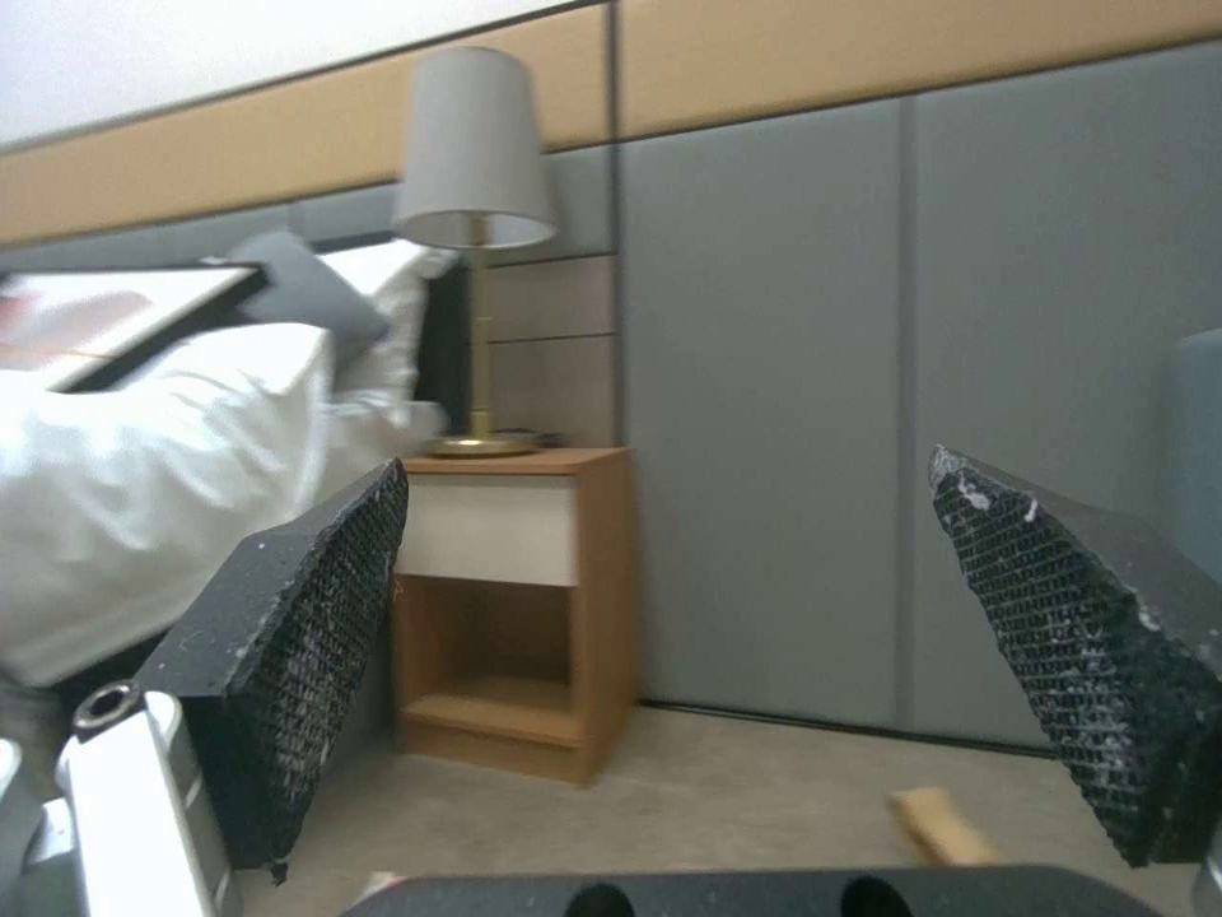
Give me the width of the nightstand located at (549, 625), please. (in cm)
45.5 cm

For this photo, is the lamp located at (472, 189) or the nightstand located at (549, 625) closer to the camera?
the lamp

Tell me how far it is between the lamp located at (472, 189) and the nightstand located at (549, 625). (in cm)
65.9 cm

